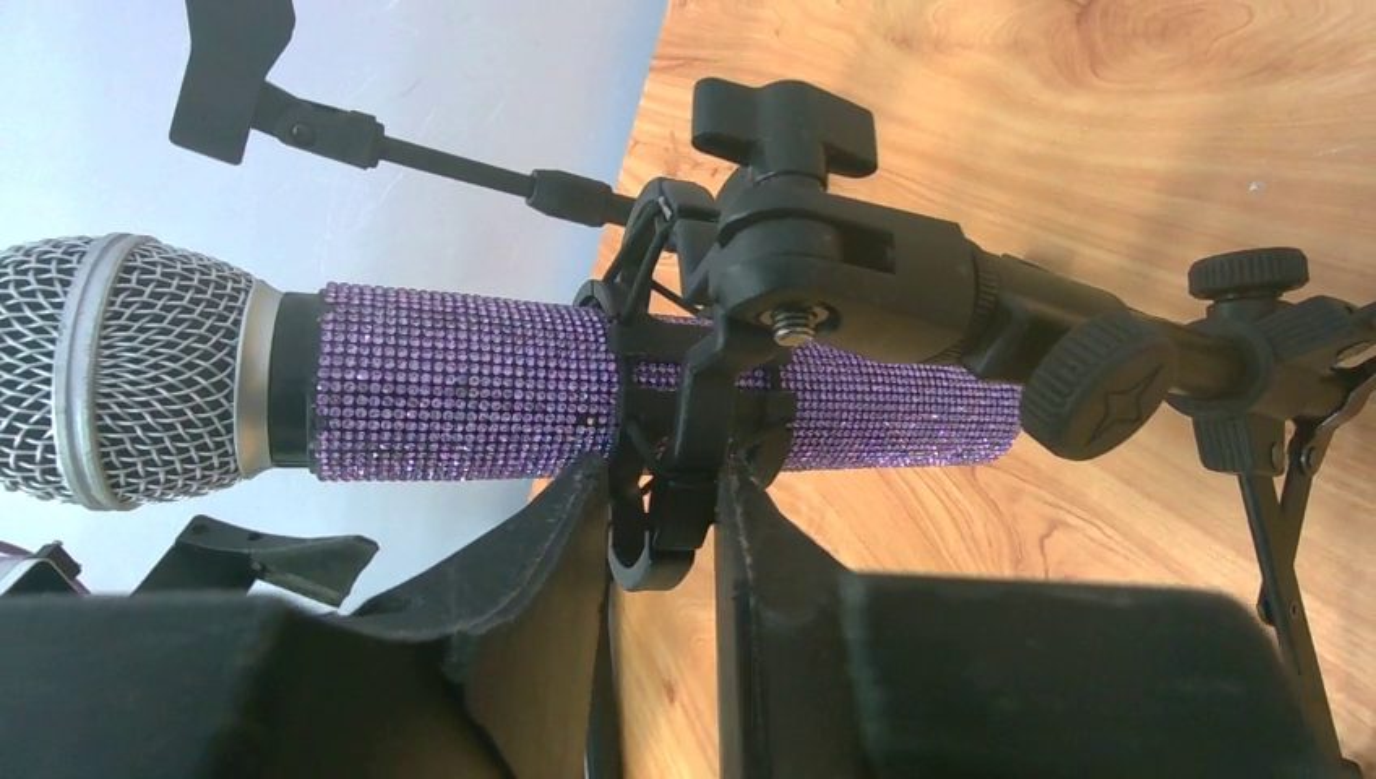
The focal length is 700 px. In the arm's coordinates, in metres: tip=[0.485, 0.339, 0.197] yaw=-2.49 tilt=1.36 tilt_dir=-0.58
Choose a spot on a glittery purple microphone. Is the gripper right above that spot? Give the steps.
Glittery purple microphone: pixel (189, 380)
Going straight down, the gripper lands at: (653, 469)
Gap right in the picture ≈ -0.008 m
Gap up in the picture ≈ 0.008 m
Picture right, in the arm's axes = (cos(yaw), sin(yaw)) = (cos(-2.49), sin(-2.49)) = (-0.795, -0.606)
Picture up, in the arm's axes = (-sin(yaw), cos(yaw)) = (0.606, -0.795)
Move = gap right × picture right + gap up × picture up = -0.008 × (-0.795, -0.606) + 0.008 × (0.606, -0.795) = (0.011, -0.002) m
Goal = tip + move = (0.485, 0.339) + (0.011, -0.002) = (0.496, 0.337) m
Distance to move = √(0.011² + (-0.002)²) = 0.011 m
Lined up (within 0.02 m)? 0.011 < 0.02, so yes
